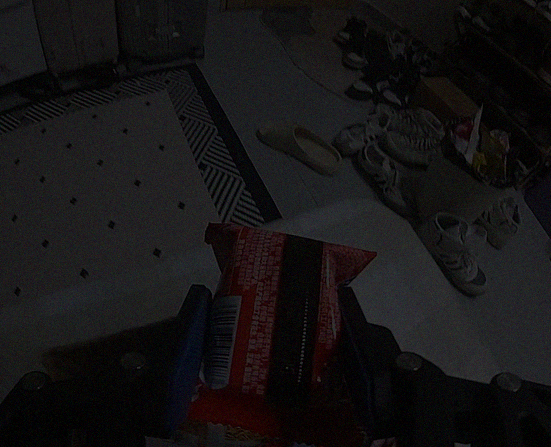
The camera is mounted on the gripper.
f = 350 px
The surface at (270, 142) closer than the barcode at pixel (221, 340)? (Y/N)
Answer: N
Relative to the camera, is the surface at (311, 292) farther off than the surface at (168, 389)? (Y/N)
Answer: Y
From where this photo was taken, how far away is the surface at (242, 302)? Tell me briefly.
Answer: 10.7 centimetres, roughly.
